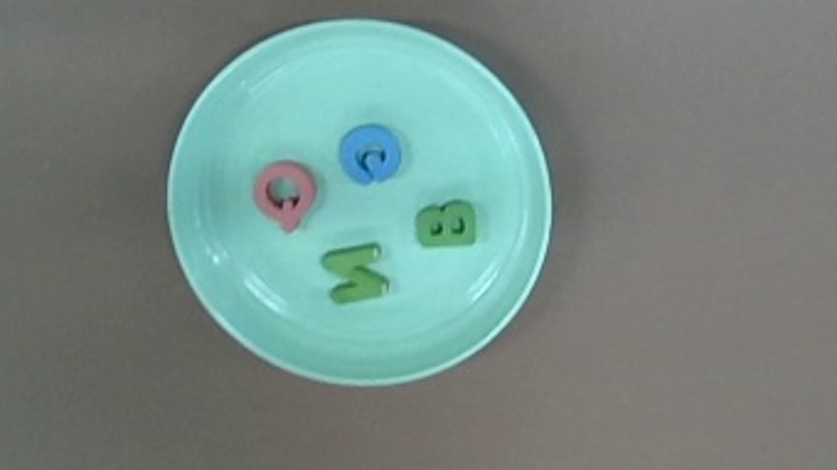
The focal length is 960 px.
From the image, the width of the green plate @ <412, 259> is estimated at 20 centimeters.
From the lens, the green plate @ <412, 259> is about 52 centimeters away.
